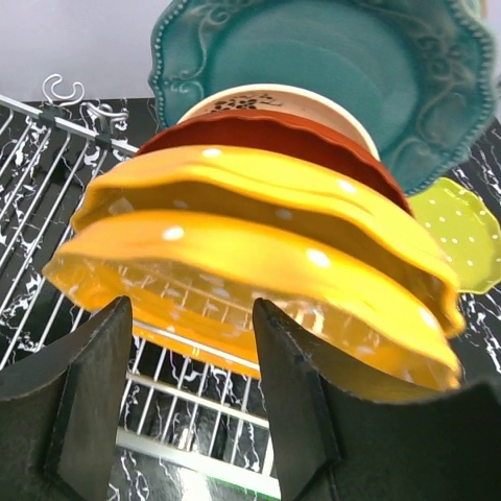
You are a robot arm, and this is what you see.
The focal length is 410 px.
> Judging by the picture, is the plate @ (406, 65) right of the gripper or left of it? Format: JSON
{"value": "right"}
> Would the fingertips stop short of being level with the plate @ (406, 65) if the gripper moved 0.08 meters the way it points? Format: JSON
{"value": true}
